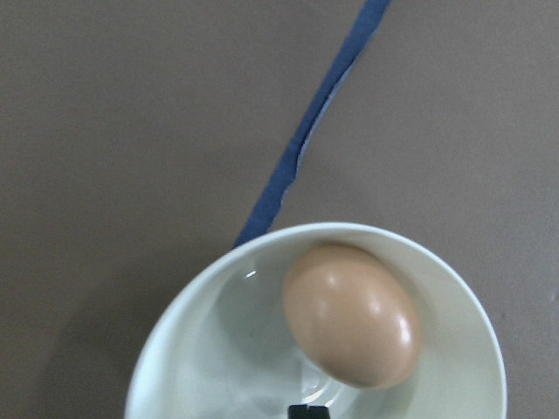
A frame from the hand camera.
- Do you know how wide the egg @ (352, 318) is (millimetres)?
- 57 mm
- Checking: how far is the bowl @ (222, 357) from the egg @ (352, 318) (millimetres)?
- 59 mm
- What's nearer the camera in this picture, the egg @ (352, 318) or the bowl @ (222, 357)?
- the egg
